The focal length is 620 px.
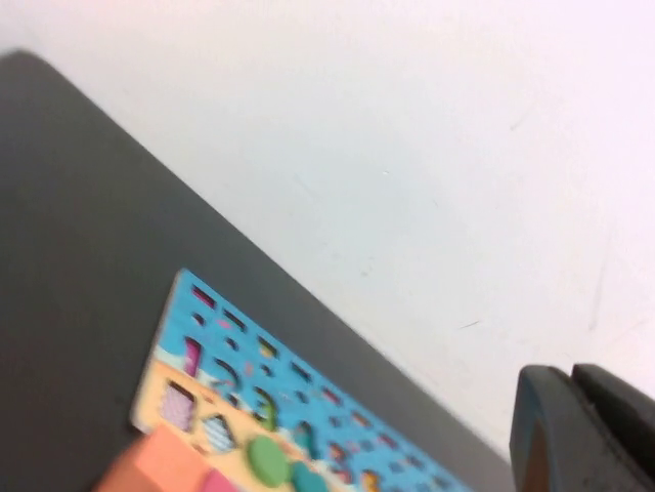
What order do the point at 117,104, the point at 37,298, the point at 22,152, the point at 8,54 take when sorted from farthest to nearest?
the point at 117,104, the point at 8,54, the point at 22,152, the point at 37,298

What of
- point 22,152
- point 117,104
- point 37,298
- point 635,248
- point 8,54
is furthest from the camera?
point 635,248

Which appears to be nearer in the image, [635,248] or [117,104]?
[117,104]

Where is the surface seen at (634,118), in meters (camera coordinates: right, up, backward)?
(0.357, 0.157, -0.737)

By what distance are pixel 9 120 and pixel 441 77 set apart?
0.442 m

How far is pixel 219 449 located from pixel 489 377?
1.837 feet

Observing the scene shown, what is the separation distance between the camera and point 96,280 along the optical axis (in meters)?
0.479

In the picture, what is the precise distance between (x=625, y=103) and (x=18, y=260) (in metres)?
0.656

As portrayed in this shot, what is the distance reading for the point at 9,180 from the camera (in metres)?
0.480

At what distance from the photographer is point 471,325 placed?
2.833 ft

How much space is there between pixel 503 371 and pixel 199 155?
524 millimetres

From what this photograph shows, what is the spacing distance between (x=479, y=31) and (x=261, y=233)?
34.5cm

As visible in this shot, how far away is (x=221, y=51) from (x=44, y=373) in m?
0.428

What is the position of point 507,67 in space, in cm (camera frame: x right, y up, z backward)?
(19.9, 20.7, -70.4)

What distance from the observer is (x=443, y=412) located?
2.936 ft

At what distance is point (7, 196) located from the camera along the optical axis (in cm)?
46.6

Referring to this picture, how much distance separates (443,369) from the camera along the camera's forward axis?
0.896 m

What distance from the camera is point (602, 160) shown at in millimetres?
760

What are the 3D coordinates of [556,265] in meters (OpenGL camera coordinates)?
(0.298, -0.019, -0.825)

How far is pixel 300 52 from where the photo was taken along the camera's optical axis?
688 mm

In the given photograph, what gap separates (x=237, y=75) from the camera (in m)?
0.696

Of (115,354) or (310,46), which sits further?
(310,46)

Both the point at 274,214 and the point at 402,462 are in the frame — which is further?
the point at 274,214
